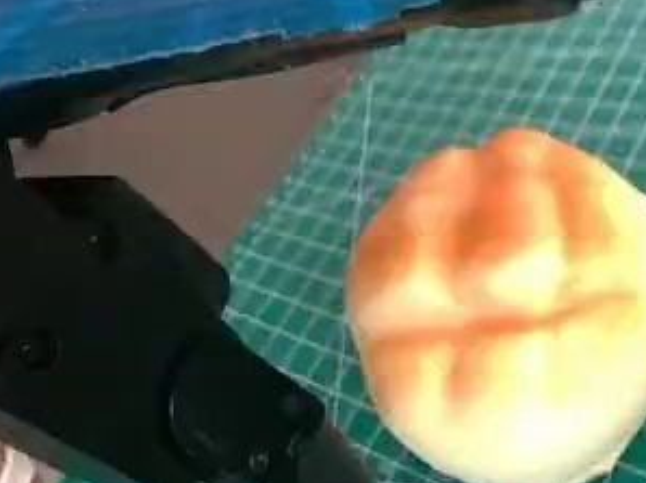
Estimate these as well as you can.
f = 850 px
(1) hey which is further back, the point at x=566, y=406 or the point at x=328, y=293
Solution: point at x=328, y=293
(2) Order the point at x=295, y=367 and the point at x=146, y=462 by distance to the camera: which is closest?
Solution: point at x=146, y=462
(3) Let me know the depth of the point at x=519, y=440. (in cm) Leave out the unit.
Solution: 16.2
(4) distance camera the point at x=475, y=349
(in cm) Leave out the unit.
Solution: 16.7
